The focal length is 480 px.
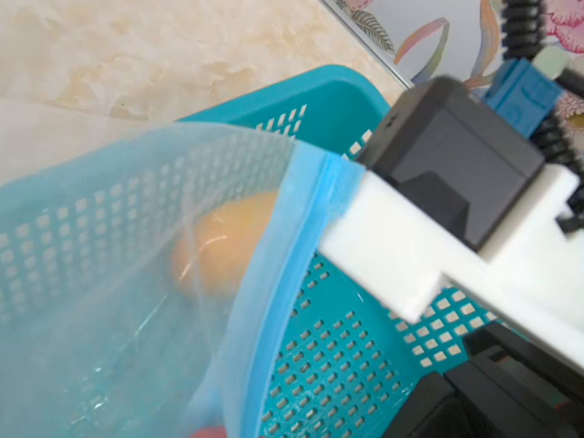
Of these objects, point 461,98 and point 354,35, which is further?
point 354,35

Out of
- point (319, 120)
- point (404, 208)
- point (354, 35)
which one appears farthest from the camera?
point (354, 35)

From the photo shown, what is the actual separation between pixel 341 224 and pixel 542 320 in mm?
46

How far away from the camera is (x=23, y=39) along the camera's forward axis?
372mm

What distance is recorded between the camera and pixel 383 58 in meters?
0.650

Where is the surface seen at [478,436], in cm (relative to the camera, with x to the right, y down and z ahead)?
(5.4, 6.0, 14.3)

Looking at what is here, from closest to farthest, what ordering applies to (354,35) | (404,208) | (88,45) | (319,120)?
(404,208), (319,120), (88,45), (354,35)

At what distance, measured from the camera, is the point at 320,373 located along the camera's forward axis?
0.363 m

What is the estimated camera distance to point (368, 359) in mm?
385

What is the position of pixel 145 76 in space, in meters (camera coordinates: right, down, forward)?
(-0.128, -0.114, 0.409)

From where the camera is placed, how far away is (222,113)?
0.304 metres

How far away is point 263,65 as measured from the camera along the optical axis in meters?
0.478

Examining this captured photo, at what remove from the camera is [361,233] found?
0.100 metres

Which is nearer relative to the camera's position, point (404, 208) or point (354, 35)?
point (404, 208)

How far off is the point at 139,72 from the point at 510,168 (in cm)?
36.4

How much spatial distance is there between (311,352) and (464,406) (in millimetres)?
228

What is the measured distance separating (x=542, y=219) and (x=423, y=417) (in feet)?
0.232

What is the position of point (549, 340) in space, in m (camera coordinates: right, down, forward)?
(0.054, 0.024, 0.106)

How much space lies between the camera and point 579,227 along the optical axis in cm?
11.4

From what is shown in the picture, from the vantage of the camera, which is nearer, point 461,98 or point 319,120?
point 461,98

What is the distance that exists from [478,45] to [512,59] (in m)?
0.506

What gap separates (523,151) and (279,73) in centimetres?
39.5

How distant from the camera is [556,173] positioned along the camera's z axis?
0.366ft
